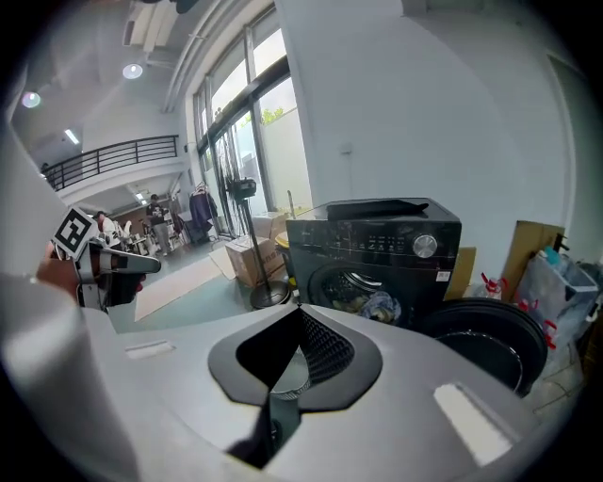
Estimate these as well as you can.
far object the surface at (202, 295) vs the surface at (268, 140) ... The surface at (268, 140).
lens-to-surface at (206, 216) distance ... 3.03 m.
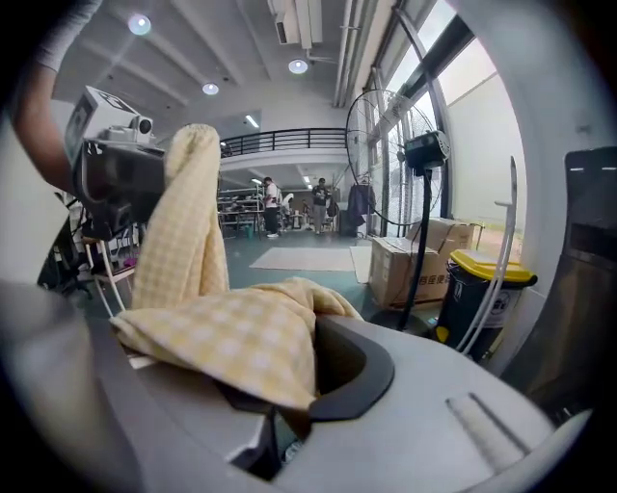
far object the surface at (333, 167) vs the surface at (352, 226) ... The surface at (333, 167).
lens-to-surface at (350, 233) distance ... 3.87 m.
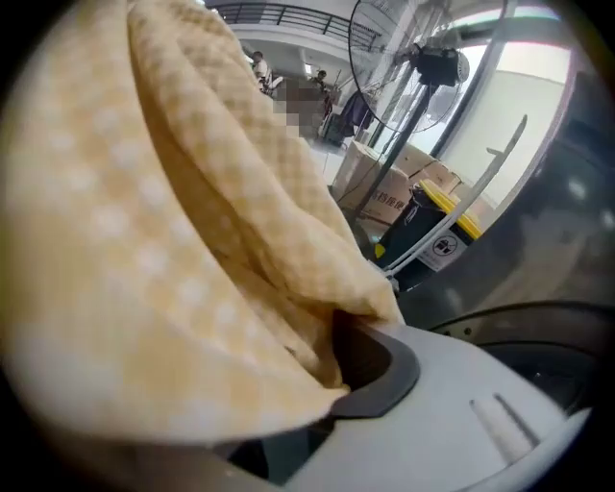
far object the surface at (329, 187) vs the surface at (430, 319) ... The surface at (329, 187).
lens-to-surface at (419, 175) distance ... 0.78 m.
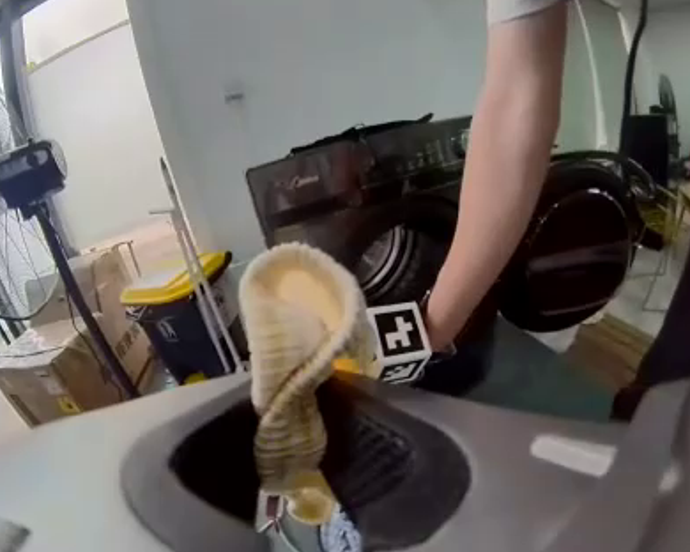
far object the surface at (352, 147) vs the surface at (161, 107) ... The surface at (161, 107).
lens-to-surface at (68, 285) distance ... 0.51 m.
